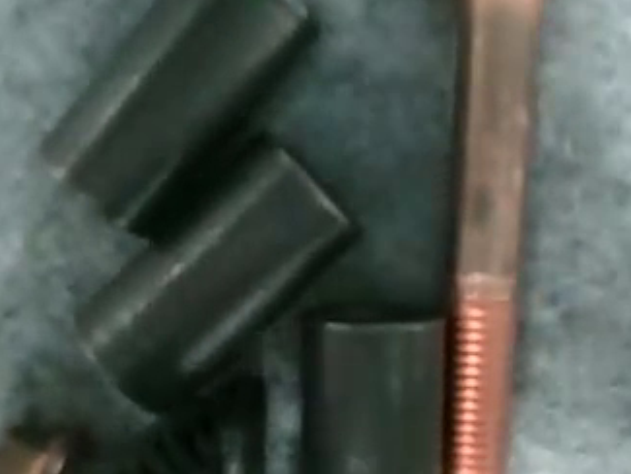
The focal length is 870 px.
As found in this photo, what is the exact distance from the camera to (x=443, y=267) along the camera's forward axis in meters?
0.12

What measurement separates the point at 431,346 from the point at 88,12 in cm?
6.2

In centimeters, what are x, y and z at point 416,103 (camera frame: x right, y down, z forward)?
(1.3, -1.7, 11.3)

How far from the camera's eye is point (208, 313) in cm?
10.7

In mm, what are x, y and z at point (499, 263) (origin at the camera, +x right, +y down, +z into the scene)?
(23, 3, 108)

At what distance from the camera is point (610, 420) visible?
11.5cm

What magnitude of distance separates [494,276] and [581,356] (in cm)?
1.8

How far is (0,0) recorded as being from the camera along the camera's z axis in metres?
0.12

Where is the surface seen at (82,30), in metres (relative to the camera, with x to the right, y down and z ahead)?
(-0.030, -0.027, 0.115)

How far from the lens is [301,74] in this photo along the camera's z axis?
4.48 inches

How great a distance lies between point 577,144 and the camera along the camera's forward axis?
11.2cm

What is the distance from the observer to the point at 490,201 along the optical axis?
0.11 metres

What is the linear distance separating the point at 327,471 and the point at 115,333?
31 mm

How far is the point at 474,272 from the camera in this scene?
10.8cm

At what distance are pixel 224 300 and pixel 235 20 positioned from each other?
3.3 centimetres

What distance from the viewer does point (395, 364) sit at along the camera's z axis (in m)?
0.10

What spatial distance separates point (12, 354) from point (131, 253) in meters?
0.02
